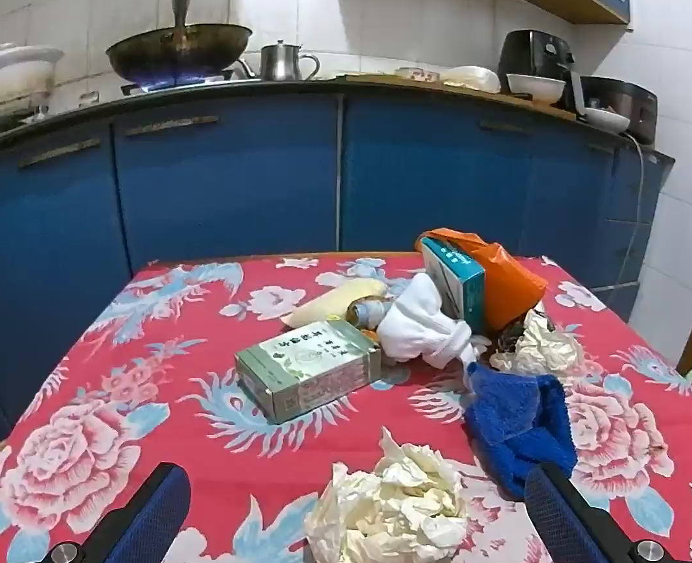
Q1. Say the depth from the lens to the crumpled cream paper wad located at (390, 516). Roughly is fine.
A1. 13cm.

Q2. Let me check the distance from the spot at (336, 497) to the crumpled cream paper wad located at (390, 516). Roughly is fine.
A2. 2cm.

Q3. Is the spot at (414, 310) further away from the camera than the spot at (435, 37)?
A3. No.

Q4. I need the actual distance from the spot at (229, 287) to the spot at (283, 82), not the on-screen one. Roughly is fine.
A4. 37cm.

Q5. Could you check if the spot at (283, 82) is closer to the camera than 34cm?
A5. No.

